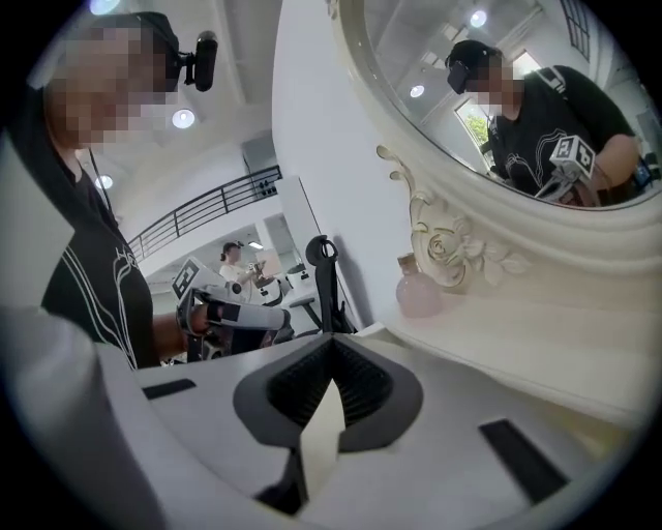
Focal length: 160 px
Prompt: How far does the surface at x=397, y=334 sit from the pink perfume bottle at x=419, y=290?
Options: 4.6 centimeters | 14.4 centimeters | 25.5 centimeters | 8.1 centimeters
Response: 8.1 centimeters

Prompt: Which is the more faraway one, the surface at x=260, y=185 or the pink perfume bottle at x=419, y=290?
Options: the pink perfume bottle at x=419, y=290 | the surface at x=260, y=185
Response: the surface at x=260, y=185

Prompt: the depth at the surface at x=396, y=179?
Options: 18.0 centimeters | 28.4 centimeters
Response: 28.4 centimeters

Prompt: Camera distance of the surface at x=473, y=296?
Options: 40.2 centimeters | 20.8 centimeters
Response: 20.8 centimeters

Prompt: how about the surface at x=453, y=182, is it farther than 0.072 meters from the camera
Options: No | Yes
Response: Yes

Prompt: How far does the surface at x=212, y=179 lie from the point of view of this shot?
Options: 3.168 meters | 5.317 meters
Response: 3.168 meters

